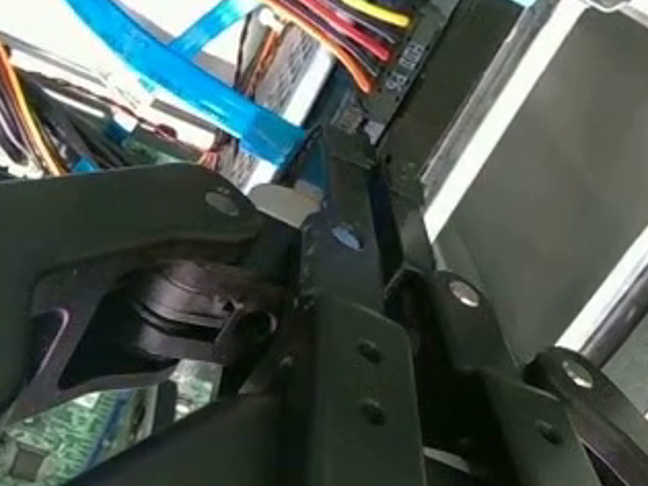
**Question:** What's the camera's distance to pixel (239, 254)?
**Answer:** approx. 110 millimetres

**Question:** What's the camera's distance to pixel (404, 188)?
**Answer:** approx. 149 millimetres

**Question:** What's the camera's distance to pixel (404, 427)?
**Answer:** approx. 82 millimetres

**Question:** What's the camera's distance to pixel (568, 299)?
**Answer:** approx. 230 millimetres

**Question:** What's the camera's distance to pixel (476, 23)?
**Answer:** approx. 167 millimetres

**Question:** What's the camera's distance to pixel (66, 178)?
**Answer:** approx. 96 millimetres

